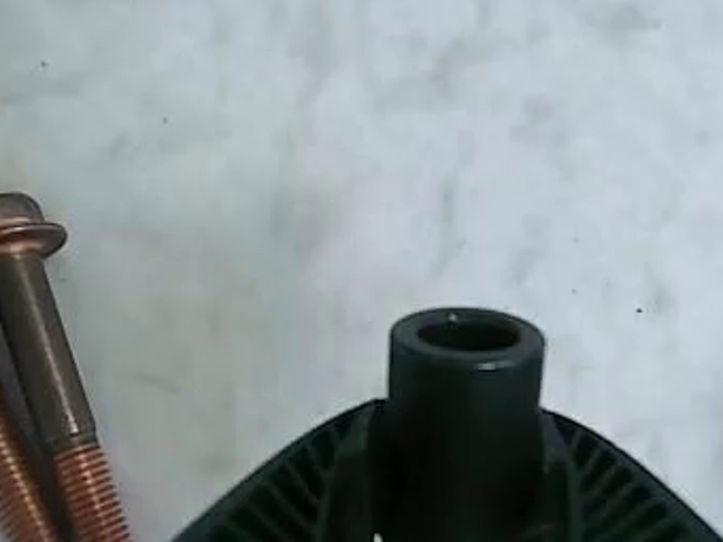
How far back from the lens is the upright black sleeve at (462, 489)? ~12.0 cm.
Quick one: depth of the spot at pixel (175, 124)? ~20.7 cm.
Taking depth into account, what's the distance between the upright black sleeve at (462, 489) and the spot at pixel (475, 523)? ~0.5 cm.
